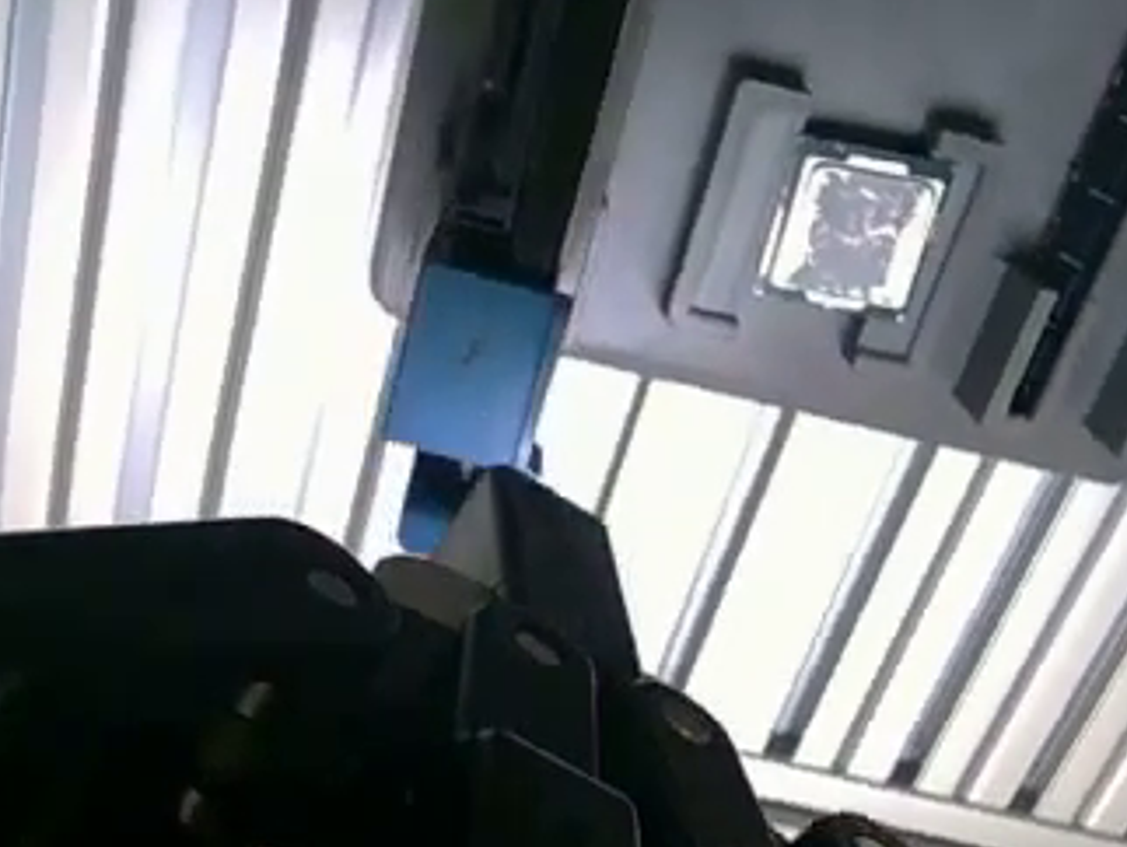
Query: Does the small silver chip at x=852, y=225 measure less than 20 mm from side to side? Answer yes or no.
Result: no
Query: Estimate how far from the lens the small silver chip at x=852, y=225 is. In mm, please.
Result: 313
